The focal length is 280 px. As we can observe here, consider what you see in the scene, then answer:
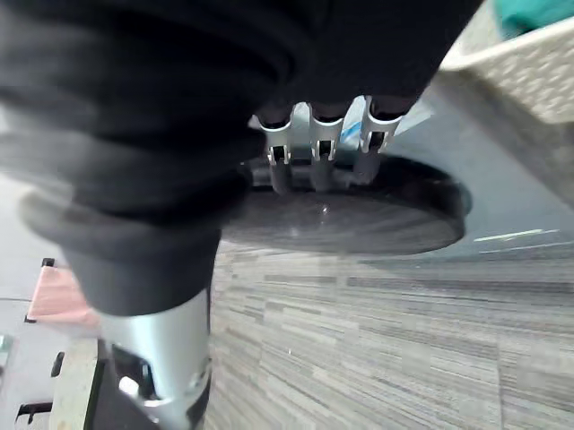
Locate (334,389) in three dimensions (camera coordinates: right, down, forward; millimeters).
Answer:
(186, 493, 872)

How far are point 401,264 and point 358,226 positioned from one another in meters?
0.46

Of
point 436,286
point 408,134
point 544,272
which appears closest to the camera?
point 408,134

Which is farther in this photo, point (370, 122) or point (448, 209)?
point (448, 209)

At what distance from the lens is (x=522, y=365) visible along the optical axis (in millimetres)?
497

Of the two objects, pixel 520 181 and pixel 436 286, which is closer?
pixel 520 181

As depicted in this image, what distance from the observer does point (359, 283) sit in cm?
84.7

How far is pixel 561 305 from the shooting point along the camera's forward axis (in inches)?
18.30

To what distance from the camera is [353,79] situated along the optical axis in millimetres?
77

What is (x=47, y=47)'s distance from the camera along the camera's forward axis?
0.134 ft

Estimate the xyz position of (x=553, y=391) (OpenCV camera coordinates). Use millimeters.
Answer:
(460, 268, 454)

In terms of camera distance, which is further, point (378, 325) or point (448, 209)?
point (378, 325)

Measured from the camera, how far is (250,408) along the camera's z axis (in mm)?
1251

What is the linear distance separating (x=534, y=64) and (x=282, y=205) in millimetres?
211

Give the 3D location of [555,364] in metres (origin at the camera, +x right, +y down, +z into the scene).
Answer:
(0.465, 0.224, 0.459)

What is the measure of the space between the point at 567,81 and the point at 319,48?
0.19 m

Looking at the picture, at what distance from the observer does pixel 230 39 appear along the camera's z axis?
4.8 cm

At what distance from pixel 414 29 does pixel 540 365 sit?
65.3 cm

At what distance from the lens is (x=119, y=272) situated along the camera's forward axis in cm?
6.7

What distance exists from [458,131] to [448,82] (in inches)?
2.07

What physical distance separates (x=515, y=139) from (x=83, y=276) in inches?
11.03

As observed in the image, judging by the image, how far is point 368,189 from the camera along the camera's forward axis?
263 millimetres

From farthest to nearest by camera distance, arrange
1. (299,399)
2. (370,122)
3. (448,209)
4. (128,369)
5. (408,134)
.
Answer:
(299,399) > (448,209) > (408,134) > (370,122) > (128,369)
